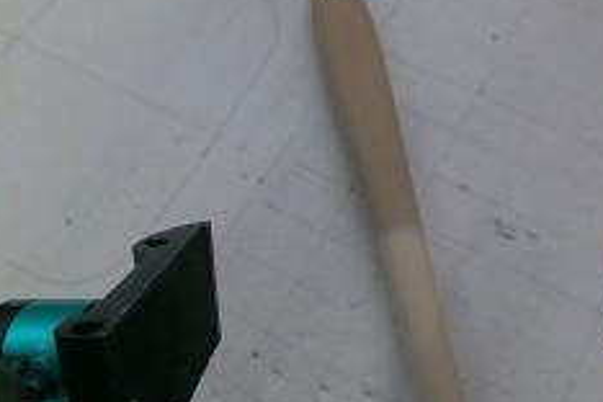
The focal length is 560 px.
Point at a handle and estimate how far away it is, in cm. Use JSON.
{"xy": [369, 114], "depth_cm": 19.6}
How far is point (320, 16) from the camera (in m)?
0.214
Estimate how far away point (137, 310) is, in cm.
7.6
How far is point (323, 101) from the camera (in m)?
0.216
